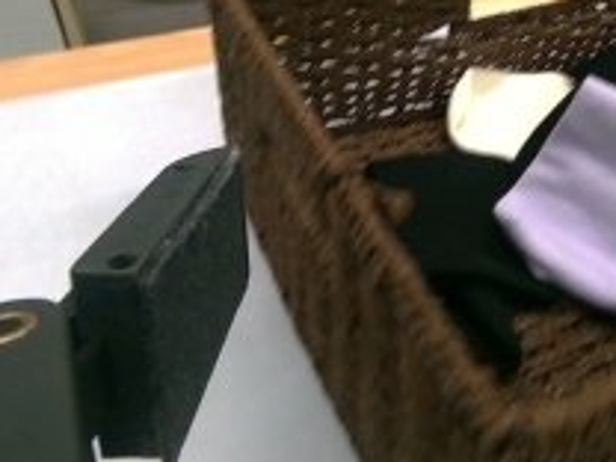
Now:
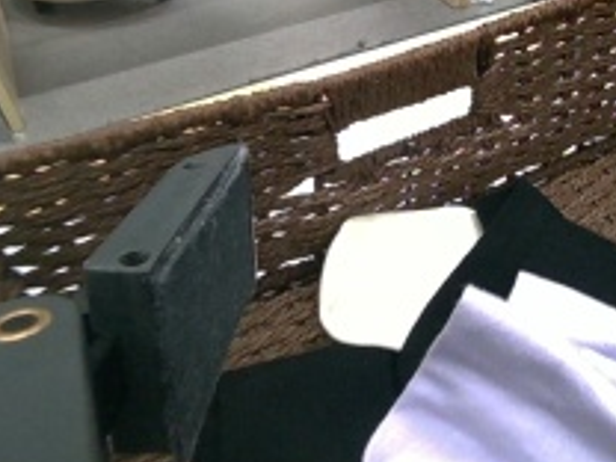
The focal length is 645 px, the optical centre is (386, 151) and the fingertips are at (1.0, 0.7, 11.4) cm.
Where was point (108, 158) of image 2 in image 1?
out of view
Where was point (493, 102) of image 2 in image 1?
out of view
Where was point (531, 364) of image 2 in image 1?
out of view
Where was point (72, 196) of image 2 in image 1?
out of view
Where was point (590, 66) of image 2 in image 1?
out of view
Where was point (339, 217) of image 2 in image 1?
[463, 64]
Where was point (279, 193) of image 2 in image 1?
[423, 33]
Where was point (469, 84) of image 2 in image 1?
out of view
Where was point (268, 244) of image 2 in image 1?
[407, 77]
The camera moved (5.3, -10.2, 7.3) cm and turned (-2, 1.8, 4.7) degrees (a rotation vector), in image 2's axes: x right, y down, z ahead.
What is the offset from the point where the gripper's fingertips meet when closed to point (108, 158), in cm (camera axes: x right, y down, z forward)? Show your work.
Same point in image 1: out of view, so can't triangulate
Depth ≈ 24.9 cm
Right of the camera = (x - centre x) × depth / focal length = (108 - 386) × 24.9 / 645 = -10.7 cm
Down from the camera = (y - centre y) × depth / focal length = (158 - 151) × 24.9 / 645 = 0.3 cm
Offset = (right, down, depth) - fingertips = (-10.7, 0.3, 24.9) - (1.0, 0.7, 11.4) = (-11.7, -0.4, 13.5) cm
Between the fingers? no
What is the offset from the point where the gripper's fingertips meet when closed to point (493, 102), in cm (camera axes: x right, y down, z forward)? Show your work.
Same point in image 1: out of view, so can't triangulate
Depth ≈ 33.3 cm
Right of the camera = (x - centre x) × depth / focal length = (493 - 386) × 33.3 / 645 = 5.5 cm
Down from the camera = (y - centre y) × depth / focal length = (102 - 151) × 33.3 / 645 = -2.5 cm
Offset = (right, down, depth) - fingertips = (5.5, -2.5, 33.3) - (1.0, 0.7, 11.4) = (4.5, -3.2, 21.9) cm
Between the fingers? no
